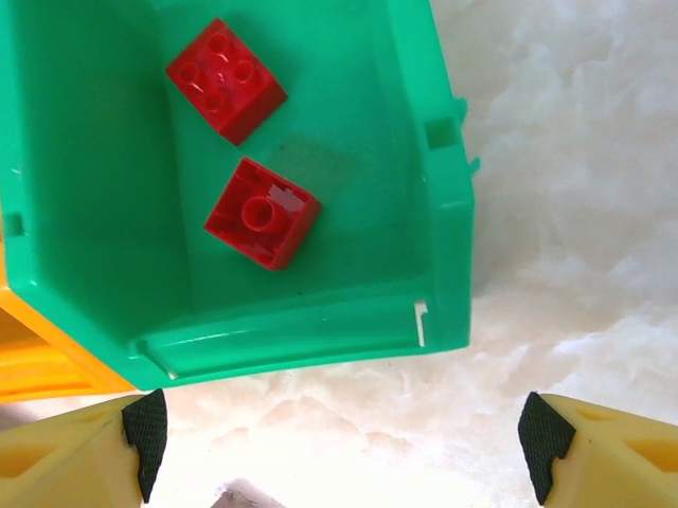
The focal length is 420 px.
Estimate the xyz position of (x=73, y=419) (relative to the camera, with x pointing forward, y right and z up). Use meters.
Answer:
(0.077, -0.050, -0.030)

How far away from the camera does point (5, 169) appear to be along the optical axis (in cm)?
11.2

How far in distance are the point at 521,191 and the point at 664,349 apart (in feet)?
0.254

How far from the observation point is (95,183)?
132mm

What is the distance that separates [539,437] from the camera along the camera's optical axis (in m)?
0.086

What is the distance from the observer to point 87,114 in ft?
0.437

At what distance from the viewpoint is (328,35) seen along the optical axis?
177mm

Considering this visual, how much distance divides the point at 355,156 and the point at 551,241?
0.277 feet

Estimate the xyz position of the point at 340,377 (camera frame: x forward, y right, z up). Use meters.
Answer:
(0.173, 0.001, -0.049)

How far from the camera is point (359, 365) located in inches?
6.77

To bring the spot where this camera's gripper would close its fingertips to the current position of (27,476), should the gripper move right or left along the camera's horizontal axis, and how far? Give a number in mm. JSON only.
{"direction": "left", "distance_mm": 45}

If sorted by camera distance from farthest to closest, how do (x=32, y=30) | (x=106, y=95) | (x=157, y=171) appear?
1. (x=157, y=171)
2. (x=106, y=95)
3. (x=32, y=30)

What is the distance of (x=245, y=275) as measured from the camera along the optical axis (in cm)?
17.8

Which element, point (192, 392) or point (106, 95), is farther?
point (192, 392)

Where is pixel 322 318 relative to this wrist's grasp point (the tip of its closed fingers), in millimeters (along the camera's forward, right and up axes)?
(38, -6, 17)

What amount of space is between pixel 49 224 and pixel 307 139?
0.101 metres

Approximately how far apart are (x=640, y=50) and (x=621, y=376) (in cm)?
12.3

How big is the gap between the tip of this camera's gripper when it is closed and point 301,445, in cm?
9.4

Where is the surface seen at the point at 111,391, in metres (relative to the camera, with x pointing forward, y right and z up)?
(0.157, -0.086, -0.050)

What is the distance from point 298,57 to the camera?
0.179 metres

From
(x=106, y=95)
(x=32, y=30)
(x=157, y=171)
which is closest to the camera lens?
(x=32, y=30)

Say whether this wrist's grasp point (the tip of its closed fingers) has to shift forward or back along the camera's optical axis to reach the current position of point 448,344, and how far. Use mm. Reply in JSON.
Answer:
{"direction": "forward", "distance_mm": 40}

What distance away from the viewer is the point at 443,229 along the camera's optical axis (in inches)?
3.80

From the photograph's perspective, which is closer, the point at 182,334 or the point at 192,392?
the point at 182,334

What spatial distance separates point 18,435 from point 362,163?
13.9 cm

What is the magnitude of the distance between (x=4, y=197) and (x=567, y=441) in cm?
14.6

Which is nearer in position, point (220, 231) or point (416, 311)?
point (416, 311)
